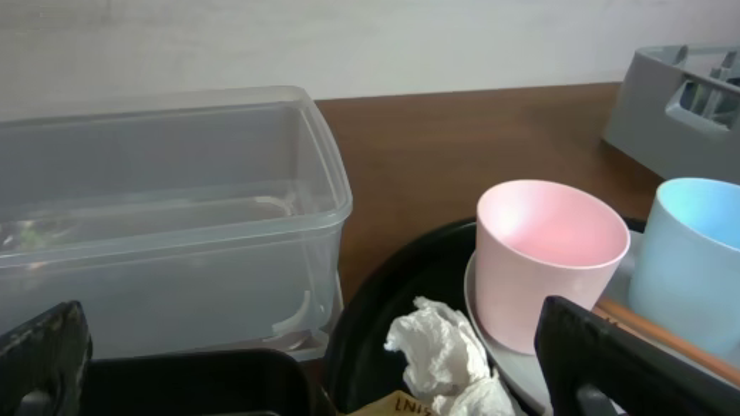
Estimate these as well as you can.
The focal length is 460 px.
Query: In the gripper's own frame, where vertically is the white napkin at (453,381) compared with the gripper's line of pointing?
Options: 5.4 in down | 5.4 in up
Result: 5.4 in down
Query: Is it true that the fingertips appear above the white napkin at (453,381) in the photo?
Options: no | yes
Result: yes
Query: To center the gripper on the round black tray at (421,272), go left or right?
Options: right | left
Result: right
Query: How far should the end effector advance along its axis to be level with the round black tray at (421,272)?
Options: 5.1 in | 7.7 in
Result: 7.7 in
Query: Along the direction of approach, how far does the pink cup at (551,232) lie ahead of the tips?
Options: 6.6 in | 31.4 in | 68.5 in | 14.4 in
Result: 6.6 in
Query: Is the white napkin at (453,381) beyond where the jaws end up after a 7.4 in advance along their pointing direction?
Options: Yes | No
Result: No
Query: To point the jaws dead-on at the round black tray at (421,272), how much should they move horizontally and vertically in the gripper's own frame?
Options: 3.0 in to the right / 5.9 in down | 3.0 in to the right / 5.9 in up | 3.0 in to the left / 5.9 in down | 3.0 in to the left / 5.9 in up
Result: 3.0 in to the right / 5.9 in down
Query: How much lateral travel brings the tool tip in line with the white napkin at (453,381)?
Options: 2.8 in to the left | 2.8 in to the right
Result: 2.8 in to the right
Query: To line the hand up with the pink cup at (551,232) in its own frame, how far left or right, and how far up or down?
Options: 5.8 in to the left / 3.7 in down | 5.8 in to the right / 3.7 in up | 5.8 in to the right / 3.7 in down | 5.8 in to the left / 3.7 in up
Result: 5.8 in to the right / 3.7 in down
